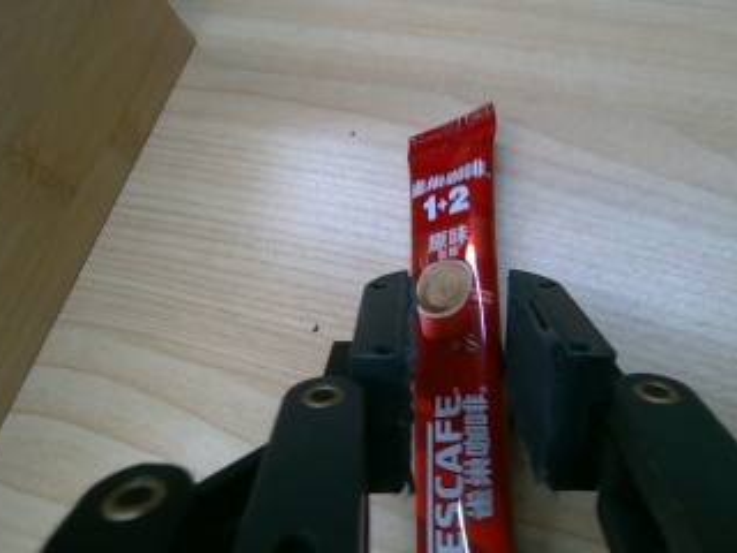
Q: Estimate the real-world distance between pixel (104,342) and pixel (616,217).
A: 14.6 cm
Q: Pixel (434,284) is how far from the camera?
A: 9.7 cm
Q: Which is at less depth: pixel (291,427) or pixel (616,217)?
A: pixel (291,427)
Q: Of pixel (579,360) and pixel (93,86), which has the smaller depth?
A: pixel (579,360)
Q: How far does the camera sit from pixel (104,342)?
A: 15.1 cm
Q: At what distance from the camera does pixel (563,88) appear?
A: 13.9 cm
